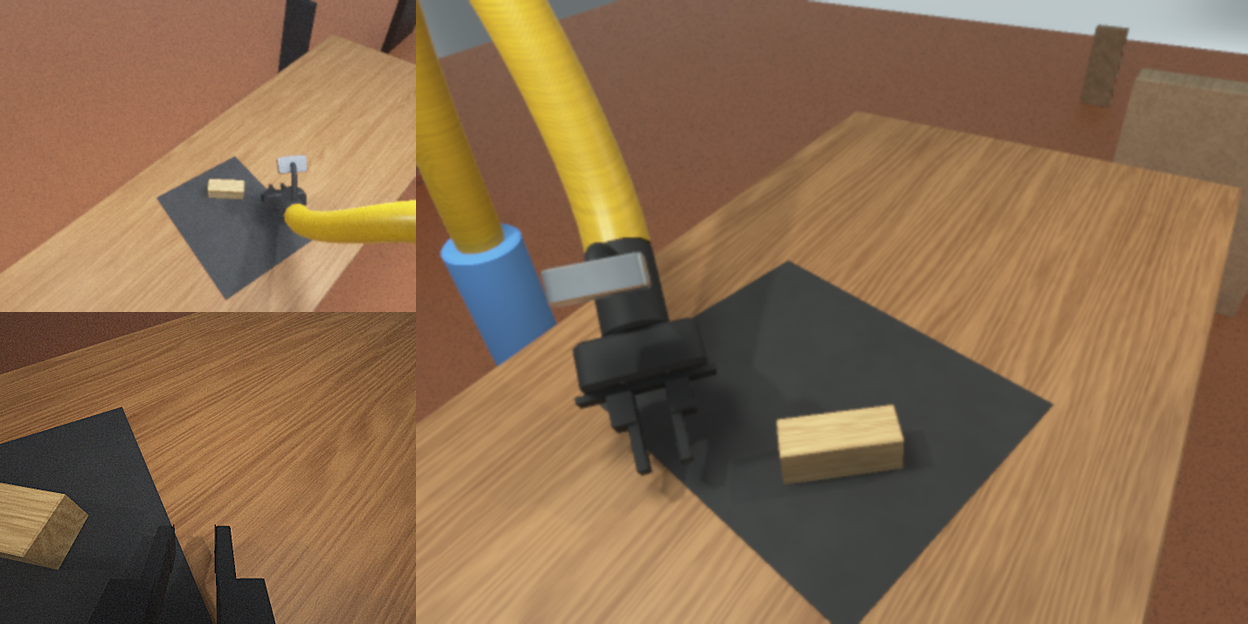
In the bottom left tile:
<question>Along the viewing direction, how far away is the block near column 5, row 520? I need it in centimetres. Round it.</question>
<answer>Maybe 14 centimetres.</answer>
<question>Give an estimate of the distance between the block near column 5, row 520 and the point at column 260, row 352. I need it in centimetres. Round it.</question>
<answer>Estimated: 33 centimetres.</answer>
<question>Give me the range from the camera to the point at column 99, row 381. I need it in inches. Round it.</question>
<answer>Around 11 inches.</answer>
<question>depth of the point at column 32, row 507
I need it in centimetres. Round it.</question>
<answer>Estimated at 14 centimetres.</answer>
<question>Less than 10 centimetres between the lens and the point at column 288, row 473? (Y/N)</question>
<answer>N</answer>
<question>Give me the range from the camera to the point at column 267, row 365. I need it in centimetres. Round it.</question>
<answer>29 centimetres or so.</answer>
